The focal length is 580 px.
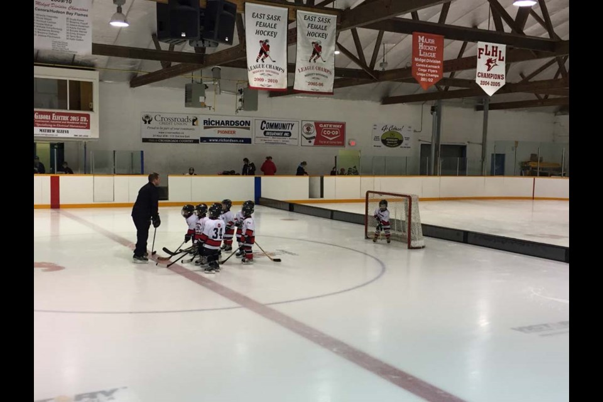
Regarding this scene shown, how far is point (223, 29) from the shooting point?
926 cm

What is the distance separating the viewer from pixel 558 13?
59.2 ft

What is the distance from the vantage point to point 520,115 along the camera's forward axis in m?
29.3

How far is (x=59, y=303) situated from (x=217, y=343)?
7.67 ft

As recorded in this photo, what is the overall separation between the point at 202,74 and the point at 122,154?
4.21 metres

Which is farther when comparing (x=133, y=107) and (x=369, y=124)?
(x=369, y=124)

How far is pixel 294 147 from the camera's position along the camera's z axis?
23891 millimetres

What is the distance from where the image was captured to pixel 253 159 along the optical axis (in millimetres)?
23094

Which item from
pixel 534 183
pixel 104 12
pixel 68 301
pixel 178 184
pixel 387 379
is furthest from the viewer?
pixel 534 183

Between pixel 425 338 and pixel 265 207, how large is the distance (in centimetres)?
1371

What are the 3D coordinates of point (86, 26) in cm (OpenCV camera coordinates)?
(-335, -273, 902)

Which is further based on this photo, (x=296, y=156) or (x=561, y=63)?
(x=296, y=156)

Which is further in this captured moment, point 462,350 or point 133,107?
point 133,107

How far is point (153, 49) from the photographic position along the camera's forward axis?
17453 millimetres

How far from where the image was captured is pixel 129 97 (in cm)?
2091

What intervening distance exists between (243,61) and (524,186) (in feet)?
42.2

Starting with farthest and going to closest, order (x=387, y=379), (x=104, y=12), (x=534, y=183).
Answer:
(x=534, y=183) → (x=104, y=12) → (x=387, y=379)

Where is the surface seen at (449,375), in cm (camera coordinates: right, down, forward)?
(109, 129, 427)

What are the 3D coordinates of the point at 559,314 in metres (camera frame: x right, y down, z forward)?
(2.77, 1.22, 6.20)

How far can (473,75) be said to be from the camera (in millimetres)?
23844

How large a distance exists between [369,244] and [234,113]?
42.2 feet

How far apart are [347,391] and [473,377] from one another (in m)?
1.00

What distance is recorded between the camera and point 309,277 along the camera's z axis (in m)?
7.95
